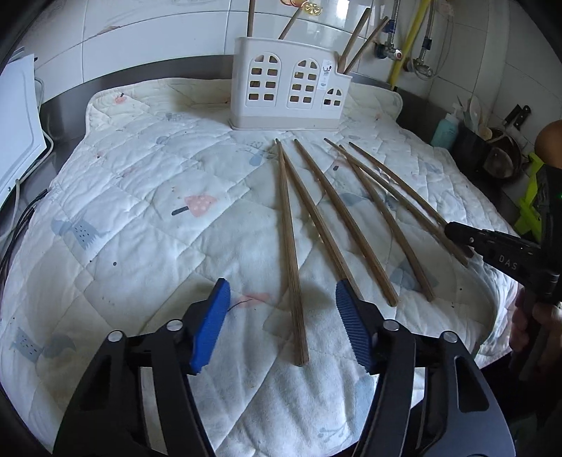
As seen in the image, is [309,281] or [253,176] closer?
[309,281]

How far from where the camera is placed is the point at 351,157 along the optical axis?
0.863 ft

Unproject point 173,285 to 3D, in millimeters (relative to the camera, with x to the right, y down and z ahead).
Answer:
(-68, 36, 118)

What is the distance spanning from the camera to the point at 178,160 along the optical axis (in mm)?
215

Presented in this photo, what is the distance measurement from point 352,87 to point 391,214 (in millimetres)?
407

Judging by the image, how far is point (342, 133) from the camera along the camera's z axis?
0.347m

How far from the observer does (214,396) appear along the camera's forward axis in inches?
3.09

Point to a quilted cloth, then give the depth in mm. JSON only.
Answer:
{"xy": [141, 197], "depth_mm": 166}

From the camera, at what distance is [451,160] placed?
38.2cm

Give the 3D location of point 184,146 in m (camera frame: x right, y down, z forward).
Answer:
(-0.125, -0.102, 0.240)

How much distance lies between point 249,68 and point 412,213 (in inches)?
10.77

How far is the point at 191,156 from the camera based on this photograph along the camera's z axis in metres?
0.224

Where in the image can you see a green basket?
(527, 211)

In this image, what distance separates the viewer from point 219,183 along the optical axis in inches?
7.62

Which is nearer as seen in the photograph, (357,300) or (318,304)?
(357,300)

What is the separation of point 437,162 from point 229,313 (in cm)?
46.2

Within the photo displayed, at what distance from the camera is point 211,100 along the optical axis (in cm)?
36.4

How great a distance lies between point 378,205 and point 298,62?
0.740 feet

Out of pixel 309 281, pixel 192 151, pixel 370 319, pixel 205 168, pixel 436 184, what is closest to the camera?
pixel 370 319

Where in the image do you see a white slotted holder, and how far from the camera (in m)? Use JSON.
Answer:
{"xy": [288, 88], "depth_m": 0.267}
